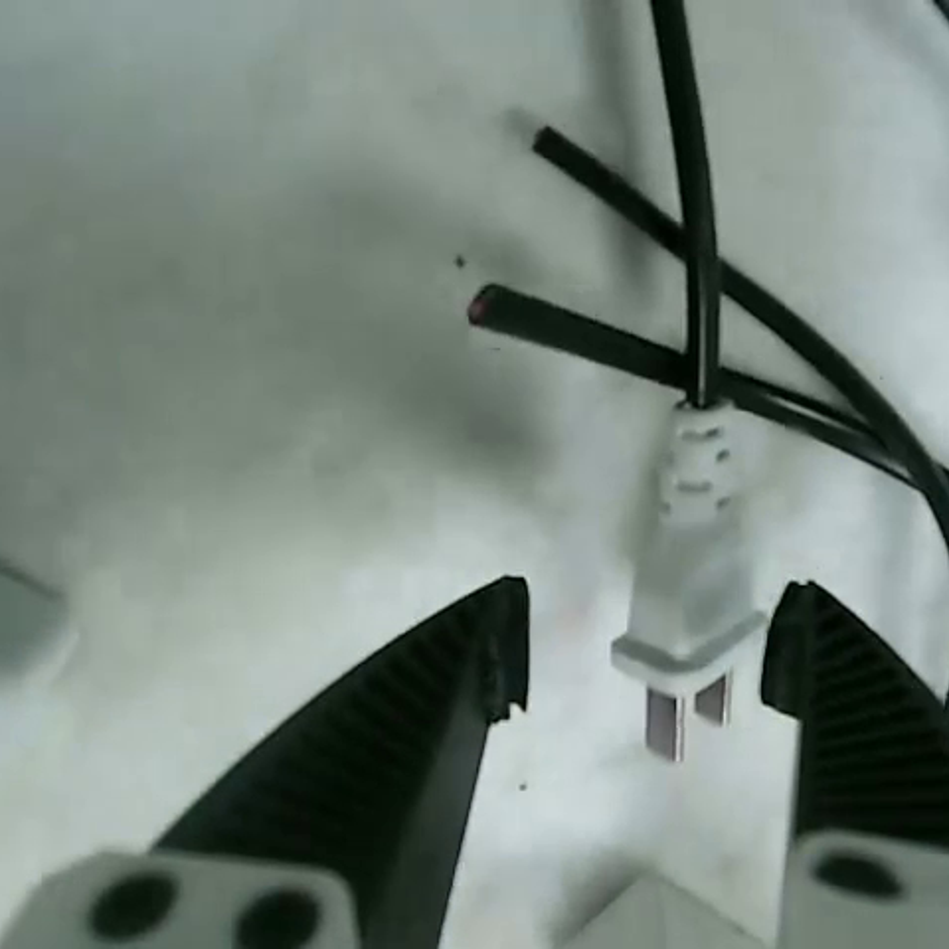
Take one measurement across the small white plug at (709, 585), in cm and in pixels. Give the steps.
Real span ~ 2.1 cm
Edges: (637, 566), (754, 597)
Apparent span = sqrt((754 - 637)**2 + (597 - 566)**2) = 121 px
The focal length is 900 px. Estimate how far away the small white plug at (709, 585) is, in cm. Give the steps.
Depth = focal length * real span / apparent span = 900 * 2.1 / 121 = 15.6 cm
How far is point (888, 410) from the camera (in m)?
0.147
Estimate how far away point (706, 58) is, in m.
0.133
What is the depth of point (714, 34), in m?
0.131
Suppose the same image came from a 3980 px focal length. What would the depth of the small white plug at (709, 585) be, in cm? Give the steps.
Depth = focal length * real span / apparent span = 3980 * 2.1 / 121 = 69.1 cm
